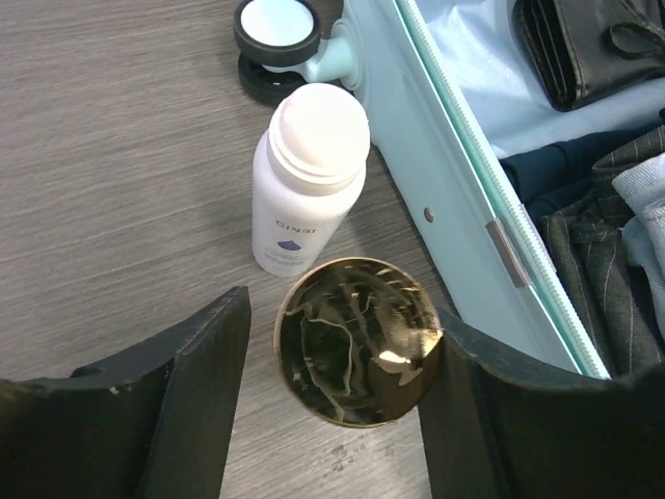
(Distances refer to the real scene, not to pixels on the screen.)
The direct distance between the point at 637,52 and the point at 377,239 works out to 26 centimeters.
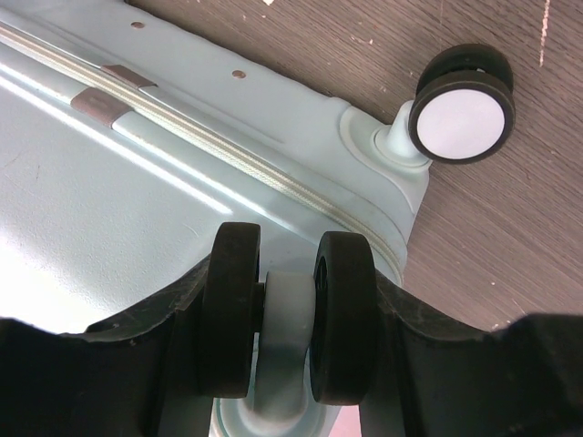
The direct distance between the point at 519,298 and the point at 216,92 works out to 32 centimeters.
